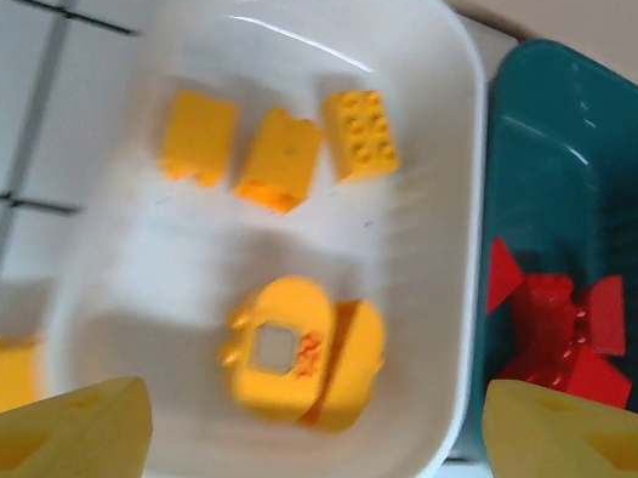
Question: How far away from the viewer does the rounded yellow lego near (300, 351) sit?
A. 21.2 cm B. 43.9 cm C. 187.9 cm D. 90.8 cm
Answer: A.

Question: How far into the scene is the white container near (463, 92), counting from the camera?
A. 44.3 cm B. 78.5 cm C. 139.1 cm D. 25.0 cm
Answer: D.

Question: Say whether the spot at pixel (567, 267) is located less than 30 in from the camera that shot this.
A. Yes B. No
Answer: A.

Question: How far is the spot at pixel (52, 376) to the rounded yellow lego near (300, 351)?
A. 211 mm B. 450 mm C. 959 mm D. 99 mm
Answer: D.

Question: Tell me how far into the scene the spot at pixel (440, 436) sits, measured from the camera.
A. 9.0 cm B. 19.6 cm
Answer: B.

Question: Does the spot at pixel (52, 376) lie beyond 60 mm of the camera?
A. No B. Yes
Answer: B.

